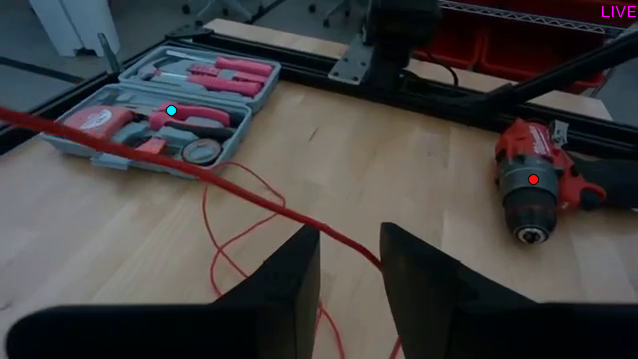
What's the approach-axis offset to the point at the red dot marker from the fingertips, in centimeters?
20.0 cm.

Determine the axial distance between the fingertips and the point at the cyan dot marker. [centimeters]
30.4 cm from the fingertips.

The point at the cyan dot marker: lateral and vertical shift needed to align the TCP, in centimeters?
19.6 cm to the left and 0.3 cm up in the gripper's own frame.

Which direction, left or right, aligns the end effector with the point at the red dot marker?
right

